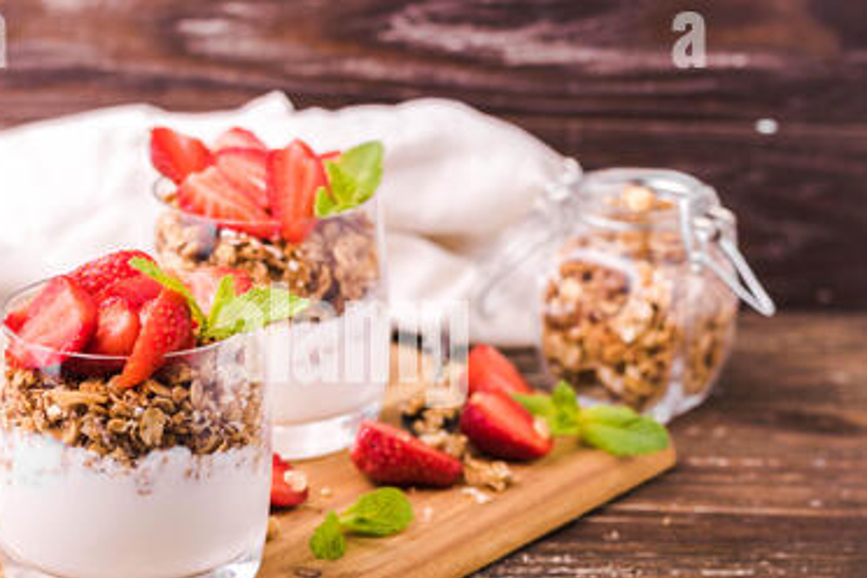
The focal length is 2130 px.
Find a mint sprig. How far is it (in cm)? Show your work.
Position in the image: (229, 304)
Edges: (131, 264), (301, 311)
Size in pixels = √((301 - 131)² + (311 - 264)²) = 176 px
Actual size ≈ 5.2 cm
Distance from the camera = focal length · actual size / size in pixels = 2130 · 5.2 / 176 = 62.9 cm
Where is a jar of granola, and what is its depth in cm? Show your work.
Position in the image: (637, 287)
Edges: (602, 171), (674, 416)
Size in pixels = √((674 - 602)² + (416 - 171)²) = 255 px
Actual size ≈ 9.8 cm
Distance from the camera = focal length · actual size / size in pixels = 2130 · 9.8 / 255 = 81.9 cm
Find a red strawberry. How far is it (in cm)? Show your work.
Position in the image: (402, 457)
Edges: (355, 443), (460, 476)
Size in pixels = √((460 - 355)² + (476 - 443)²) = 110 px
Actual size ≈ 3.8 cm
Distance from the camera = focal length · actual size / size in pixels = 2130 · 3.8 / 110 = 73.6 cm
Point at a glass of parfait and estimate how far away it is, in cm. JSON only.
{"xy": [127, 453], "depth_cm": 60.6}
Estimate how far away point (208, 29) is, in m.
0.978
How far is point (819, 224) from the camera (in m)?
0.998
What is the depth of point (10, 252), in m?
0.894
